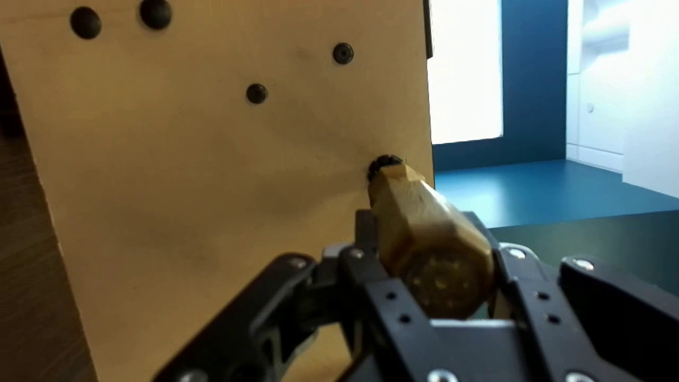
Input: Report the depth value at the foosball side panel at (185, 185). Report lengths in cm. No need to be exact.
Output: 29 cm
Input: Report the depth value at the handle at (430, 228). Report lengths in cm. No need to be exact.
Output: 12 cm
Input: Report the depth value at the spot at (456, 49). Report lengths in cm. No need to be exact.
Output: 330 cm
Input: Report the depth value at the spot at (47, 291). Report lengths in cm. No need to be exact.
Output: 99 cm
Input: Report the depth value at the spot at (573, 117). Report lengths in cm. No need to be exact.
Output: 322 cm
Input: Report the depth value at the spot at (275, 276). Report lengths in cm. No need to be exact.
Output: 11 cm
